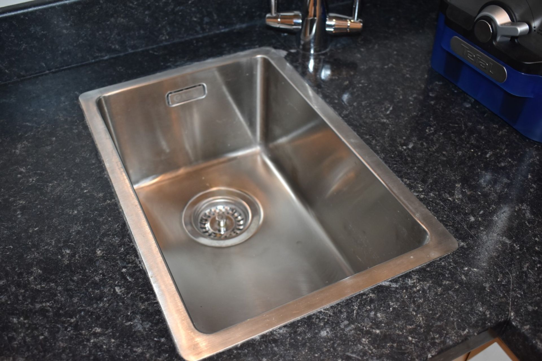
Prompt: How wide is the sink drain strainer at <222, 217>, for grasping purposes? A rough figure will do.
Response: Just about 119 millimetres.

